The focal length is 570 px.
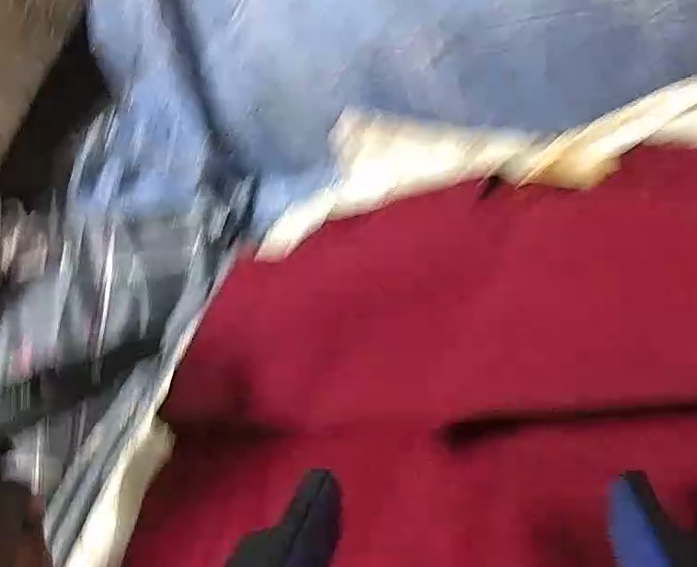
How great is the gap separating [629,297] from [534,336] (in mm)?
37

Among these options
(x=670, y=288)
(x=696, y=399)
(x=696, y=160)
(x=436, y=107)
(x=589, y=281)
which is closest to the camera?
(x=696, y=399)

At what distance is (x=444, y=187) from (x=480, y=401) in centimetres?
18.3

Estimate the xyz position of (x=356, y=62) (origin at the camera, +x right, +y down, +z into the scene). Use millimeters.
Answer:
(0, -166, 405)

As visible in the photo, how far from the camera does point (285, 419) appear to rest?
259 mm

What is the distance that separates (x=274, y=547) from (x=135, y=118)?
62.3cm

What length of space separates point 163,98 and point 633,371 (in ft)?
1.831

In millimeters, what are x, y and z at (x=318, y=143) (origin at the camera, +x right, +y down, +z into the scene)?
(-28, -120, 478)

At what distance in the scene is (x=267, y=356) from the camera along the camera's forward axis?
0.944 ft

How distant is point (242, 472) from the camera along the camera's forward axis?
0.258 m

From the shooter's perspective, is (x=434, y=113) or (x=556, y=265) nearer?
(x=556, y=265)

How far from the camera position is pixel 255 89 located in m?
0.492

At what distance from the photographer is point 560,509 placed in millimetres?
154

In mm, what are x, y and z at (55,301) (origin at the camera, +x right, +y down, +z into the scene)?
(-295, 12, 513)

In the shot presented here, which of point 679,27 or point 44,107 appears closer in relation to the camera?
point 679,27

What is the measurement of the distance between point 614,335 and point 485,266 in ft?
0.256

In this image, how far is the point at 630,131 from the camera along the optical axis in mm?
276

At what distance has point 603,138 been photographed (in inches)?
11.27

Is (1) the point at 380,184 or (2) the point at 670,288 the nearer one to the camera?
(2) the point at 670,288

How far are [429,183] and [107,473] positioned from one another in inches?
12.33

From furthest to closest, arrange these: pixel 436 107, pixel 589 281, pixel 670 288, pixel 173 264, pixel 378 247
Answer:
pixel 173 264 > pixel 436 107 > pixel 378 247 > pixel 589 281 > pixel 670 288

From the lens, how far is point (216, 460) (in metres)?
0.274

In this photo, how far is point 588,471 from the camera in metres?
0.153
